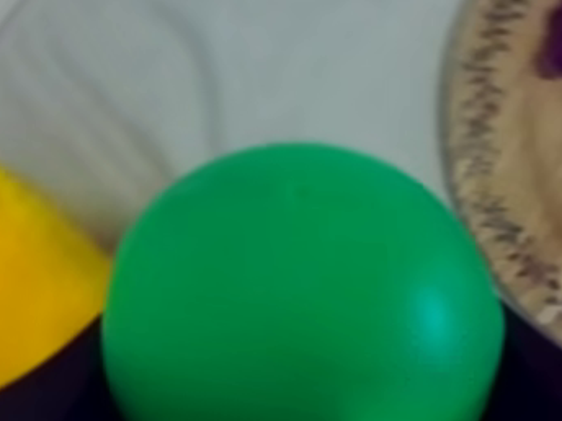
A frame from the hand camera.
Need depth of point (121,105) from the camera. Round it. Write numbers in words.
forty-five centimetres
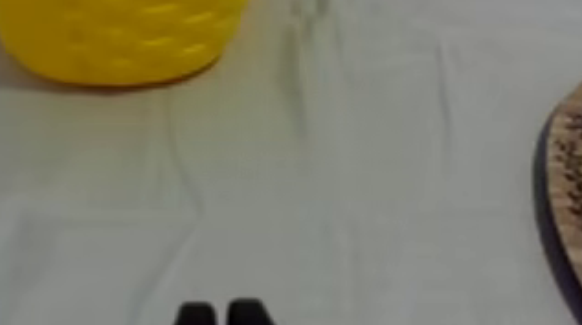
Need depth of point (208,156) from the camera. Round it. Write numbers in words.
forty centimetres
